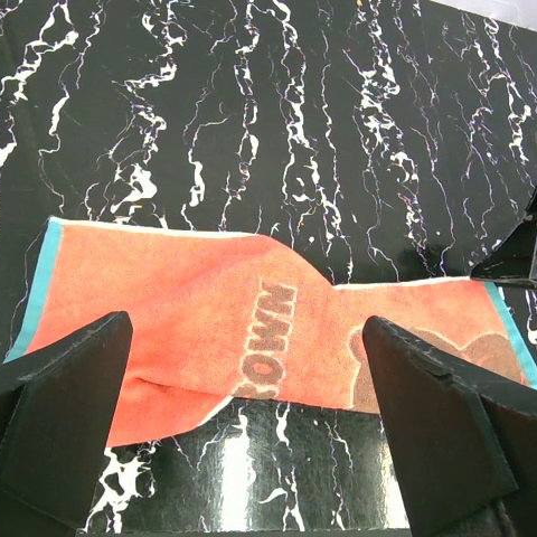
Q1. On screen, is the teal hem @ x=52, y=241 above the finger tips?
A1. Yes.

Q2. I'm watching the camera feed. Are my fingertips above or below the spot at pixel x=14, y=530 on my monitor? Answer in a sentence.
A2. In the photo, the fingertips are above the spot at pixel x=14, y=530.

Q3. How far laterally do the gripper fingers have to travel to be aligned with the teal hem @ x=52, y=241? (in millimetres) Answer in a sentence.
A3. For the fingers to line up with the teal hem @ x=52, y=241, the hand should shift 170 mm to the left.

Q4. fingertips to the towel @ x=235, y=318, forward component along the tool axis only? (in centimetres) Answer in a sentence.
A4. The gripper's remaining advance to be level with the towel @ x=235, y=318 is 12.8 cm.

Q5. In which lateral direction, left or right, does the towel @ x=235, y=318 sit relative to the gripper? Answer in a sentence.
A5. Aligning the TCP with the towel @ x=235, y=318 requires a shift to the left.

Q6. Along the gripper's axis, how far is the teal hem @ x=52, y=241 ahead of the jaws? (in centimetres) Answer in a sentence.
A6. The teal hem @ x=52, y=241 lies ahead of the gripper tips, along the gripper axis, by 17.6 cm.

